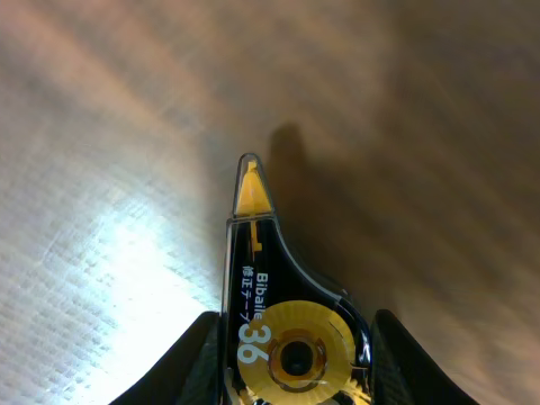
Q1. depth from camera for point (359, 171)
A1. It's roughly 10.6cm from the lens.

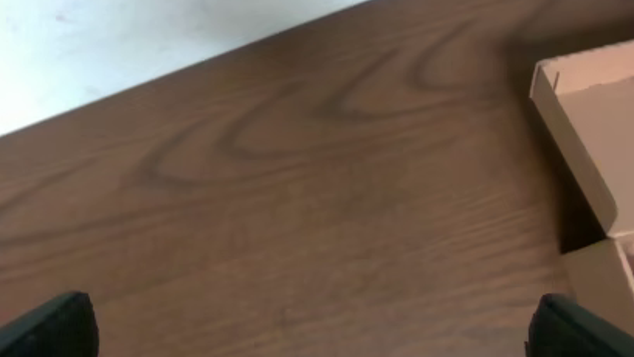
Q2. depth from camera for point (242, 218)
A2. It's roughly 48.9cm from the lens.

